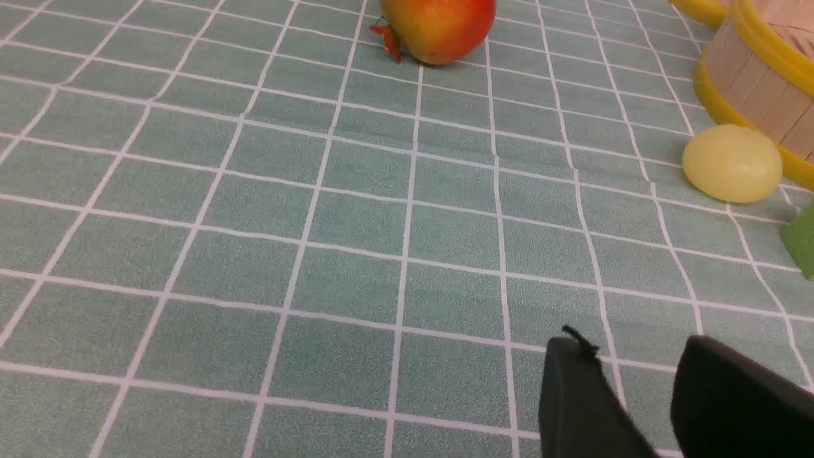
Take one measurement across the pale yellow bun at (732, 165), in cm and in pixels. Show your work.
True size ≈ 4.6 cm
Edges: (732, 124), (732, 203)
Size in the image = 203 - 124 = 79 px
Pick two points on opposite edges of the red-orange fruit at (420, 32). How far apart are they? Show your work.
True size ≈ 7.7 cm
Edges: (374, 32), (488, 32)
Size in the image = 488 - 374 = 114 px
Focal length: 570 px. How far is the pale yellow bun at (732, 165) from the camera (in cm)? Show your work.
Distance from the camera = focal length × true size / size in the image = 570 × 4.6 / 79 = 33.2 cm
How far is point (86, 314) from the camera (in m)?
0.212
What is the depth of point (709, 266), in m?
0.300
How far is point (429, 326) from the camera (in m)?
0.239
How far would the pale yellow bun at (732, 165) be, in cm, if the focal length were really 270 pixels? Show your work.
Distance from the camera = focal length × true size / size in the image = 270 × 4.6 / 79 = 15.7 cm
